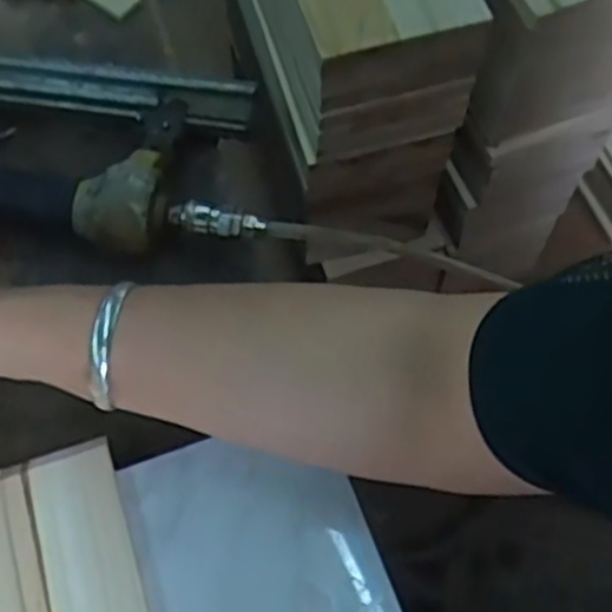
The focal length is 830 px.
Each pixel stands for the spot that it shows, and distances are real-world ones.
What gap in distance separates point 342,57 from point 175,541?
275 millimetres

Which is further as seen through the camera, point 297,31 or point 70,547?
point 297,31

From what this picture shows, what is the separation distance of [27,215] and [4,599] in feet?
0.711

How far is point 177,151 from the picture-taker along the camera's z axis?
20.53 inches

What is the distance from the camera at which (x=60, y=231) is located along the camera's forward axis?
0.490m

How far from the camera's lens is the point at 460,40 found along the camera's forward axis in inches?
18.40

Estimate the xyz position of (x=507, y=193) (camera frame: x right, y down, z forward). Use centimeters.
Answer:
(15.4, -8.6, 63.5)

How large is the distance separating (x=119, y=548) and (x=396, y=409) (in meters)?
0.176

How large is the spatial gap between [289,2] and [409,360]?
267 mm

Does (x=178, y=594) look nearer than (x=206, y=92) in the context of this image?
Yes

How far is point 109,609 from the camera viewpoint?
0.403 m

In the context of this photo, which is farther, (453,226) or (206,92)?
(453,226)

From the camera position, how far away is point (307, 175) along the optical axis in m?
0.552

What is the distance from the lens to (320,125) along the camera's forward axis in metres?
0.505

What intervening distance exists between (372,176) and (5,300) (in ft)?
0.913

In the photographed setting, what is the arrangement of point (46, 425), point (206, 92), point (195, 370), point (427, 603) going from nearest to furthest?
1. point (195, 370)
2. point (46, 425)
3. point (206, 92)
4. point (427, 603)

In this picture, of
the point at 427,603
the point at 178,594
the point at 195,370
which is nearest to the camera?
the point at 195,370

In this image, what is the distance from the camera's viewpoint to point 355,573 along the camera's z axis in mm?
408

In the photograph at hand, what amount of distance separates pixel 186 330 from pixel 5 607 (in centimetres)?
17.0

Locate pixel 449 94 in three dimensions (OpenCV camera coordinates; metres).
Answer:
(0.089, -0.130, 0.512)

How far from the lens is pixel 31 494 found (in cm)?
42.0

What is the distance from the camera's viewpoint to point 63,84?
530 millimetres

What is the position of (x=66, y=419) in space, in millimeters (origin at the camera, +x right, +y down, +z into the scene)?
(-132, 63, 453)
